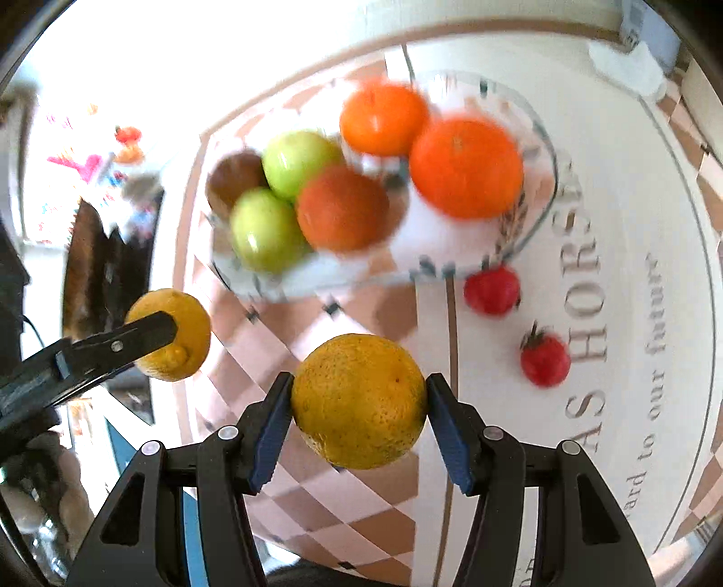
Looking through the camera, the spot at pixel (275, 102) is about 10.4 in away.
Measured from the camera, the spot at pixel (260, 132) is 10.4 in away.
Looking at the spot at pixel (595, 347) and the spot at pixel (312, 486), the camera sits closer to the spot at pixel (595, 347).
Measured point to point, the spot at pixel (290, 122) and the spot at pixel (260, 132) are 1.8 in apart.
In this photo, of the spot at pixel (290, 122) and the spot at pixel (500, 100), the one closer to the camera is the spot at pixel (500, 100).
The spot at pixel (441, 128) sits 4.6 in from the camera.
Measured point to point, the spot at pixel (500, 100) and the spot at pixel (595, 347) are 6.8 in apart.
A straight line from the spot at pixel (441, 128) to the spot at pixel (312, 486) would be 10.6 in long.
